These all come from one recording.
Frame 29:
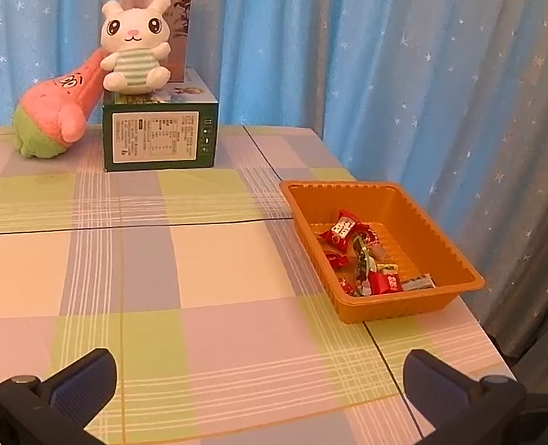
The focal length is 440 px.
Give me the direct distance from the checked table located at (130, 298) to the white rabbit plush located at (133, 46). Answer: 441 millimetres.
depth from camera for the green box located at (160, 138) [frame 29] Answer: 755 millimetres.
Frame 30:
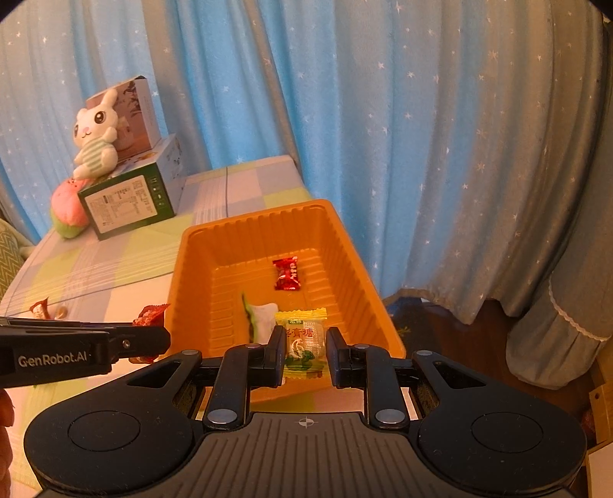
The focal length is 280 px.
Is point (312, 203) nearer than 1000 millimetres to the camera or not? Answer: Yes.
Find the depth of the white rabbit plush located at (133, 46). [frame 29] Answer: 694 millimetres.
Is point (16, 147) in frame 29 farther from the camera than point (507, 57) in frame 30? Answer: Yes.
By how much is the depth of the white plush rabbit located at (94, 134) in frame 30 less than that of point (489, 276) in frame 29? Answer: 897 millimetres.
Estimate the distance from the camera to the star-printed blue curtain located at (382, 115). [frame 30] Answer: 664 millimetres.
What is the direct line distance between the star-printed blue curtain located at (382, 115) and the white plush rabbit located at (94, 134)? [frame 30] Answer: 689 millimetres.
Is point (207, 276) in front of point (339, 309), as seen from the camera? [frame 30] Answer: No.
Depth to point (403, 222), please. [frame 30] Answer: 945 millimetres.
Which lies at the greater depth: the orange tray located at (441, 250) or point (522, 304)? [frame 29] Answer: Point (522, 304).
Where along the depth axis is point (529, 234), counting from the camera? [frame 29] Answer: 1182 millimetres.
